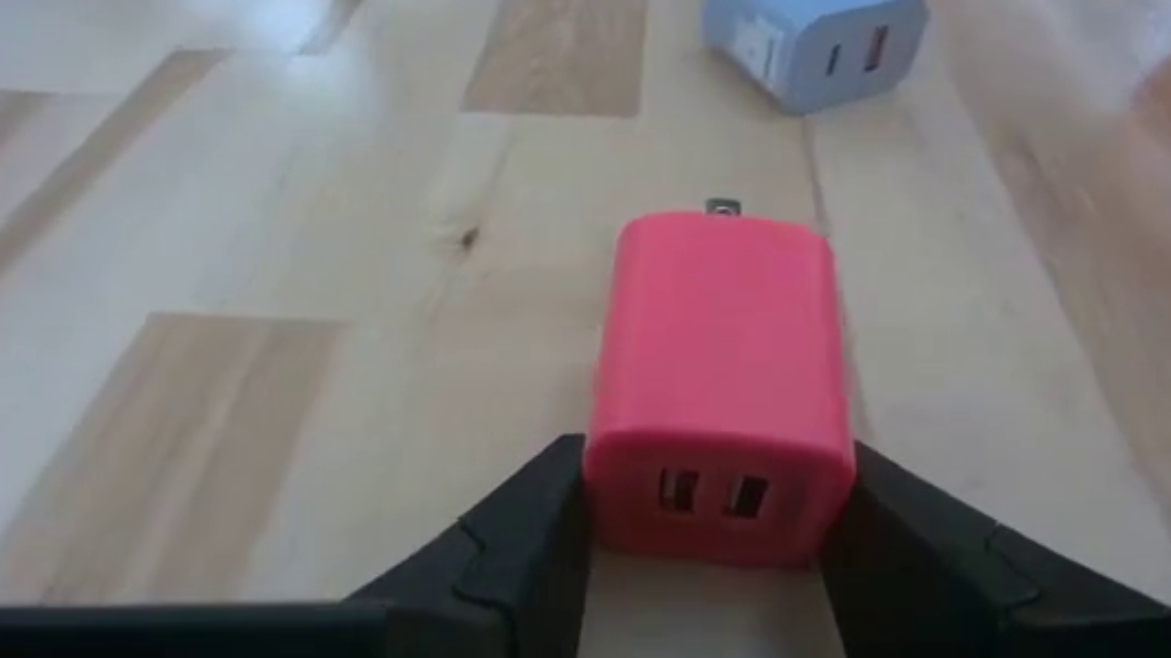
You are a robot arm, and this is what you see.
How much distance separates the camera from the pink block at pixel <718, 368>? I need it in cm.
Looks like 8.8 cm.

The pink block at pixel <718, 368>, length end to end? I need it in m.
About 0.049 m, I think.

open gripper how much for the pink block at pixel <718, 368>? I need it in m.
About 0.031 m.

